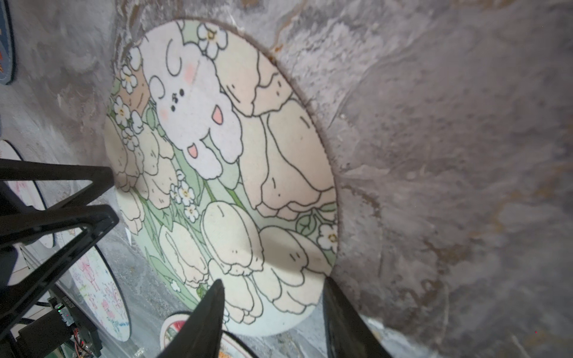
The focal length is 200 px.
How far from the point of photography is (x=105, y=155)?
171 millimetres

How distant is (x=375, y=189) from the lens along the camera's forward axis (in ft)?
0.248

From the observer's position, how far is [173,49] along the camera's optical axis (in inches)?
4.12

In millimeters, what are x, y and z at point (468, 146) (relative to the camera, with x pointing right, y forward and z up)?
(58, 60, 8)

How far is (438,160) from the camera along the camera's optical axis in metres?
0.064

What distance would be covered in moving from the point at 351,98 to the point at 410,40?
0.021 meters

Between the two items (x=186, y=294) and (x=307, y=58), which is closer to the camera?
(x=307, y=58)

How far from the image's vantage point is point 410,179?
0.227 feet

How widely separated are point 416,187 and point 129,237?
0.229 meters

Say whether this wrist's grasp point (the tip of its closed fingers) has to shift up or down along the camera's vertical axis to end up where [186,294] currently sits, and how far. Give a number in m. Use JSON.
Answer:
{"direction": "down", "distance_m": 0.040}

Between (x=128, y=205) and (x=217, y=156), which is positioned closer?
(x=217, y=156)

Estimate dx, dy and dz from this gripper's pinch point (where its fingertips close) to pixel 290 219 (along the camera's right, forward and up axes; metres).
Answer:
(0.006, 0.002, 0.031)

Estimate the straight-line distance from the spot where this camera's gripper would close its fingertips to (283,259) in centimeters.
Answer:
1.5

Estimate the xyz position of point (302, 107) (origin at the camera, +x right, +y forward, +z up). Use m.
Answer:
(0.010, 0.081, 0.026)

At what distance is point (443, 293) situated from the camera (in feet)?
0.241

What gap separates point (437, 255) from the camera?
0.071m

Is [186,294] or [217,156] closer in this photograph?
[217,156]

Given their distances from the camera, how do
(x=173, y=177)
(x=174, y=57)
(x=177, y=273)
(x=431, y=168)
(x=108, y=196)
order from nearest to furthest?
(x=431, y=168) < (x=174, y=57) < (x=173, y=177) < (x=177, y=273) < (x=108, y=196)

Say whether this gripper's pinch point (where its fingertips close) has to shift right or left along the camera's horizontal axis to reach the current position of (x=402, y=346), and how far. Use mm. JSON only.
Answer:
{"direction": "right", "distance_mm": 54}

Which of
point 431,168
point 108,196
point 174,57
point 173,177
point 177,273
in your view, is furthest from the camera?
point 108,196

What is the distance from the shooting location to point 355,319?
0.069 meters

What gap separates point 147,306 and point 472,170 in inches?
11.14

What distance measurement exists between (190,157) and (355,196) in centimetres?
9.5

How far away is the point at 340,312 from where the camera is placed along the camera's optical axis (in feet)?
0.237

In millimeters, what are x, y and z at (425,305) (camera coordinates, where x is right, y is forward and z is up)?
(58, 78, -47)

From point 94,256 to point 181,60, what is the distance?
0.909 ft

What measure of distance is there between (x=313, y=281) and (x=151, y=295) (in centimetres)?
18.6
